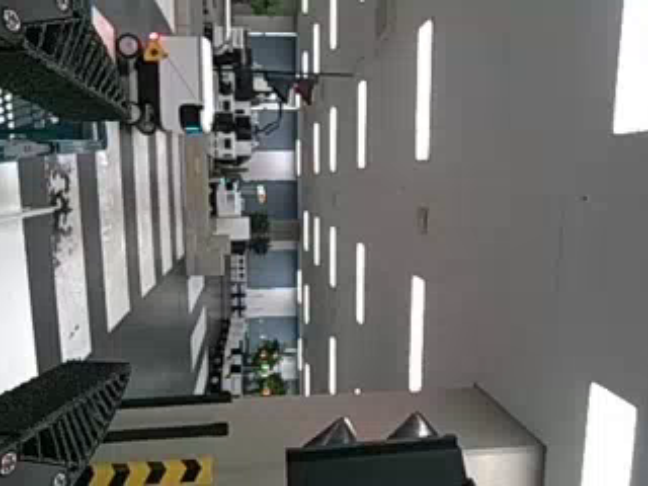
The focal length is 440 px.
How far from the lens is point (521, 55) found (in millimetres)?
2753

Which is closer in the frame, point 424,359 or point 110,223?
point 110,223

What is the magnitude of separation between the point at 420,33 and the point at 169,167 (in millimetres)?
3178

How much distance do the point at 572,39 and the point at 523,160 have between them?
69.6 centimetres

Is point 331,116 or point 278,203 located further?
point 278,203

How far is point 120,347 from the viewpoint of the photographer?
10.761 ft

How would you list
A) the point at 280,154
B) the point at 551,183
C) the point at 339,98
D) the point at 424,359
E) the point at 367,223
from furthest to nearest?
the point at 280,154 → the point at 339,98 → the point at 367,223 → the point at 424,359 → the point at 551,183

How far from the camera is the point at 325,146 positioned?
943.7 centimetres

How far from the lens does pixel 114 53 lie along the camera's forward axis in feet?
10.68

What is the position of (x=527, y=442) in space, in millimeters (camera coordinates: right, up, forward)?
(1172, -1158, 2626)

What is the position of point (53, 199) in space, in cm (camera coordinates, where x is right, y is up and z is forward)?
(-142.9, 23.1, 220.7)

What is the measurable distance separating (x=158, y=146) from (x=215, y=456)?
3417 millimetres

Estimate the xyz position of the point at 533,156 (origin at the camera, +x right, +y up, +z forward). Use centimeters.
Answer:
(122.6, 50.9, 266.9)

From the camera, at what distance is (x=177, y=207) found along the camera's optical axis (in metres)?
5.70

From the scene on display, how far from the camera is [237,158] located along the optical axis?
10.03 metres

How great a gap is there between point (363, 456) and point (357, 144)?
5.61m

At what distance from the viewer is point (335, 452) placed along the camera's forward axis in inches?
69.02

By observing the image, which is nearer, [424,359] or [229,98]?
[424,359]

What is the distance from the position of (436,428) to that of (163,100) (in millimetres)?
3077

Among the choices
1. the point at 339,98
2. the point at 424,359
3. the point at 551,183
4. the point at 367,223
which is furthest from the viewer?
the point at 339,98

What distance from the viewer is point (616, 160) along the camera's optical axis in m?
2.07

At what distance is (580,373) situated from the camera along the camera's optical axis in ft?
7.67

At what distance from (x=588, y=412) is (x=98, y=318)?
2903 mm
